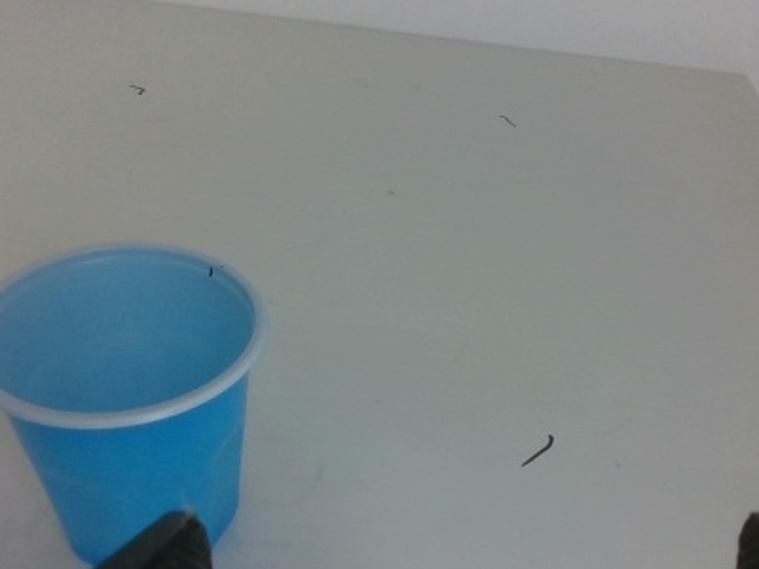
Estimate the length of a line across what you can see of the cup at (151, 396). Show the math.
Actual size ≈ 5.5 cm
Edges: (12, 424), (246, 378)
Apparent size = √((246 − 12)² + (424 − 378)²) = 238 px
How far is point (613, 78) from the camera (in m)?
0.581
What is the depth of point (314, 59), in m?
0.555
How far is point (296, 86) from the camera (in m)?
0.520
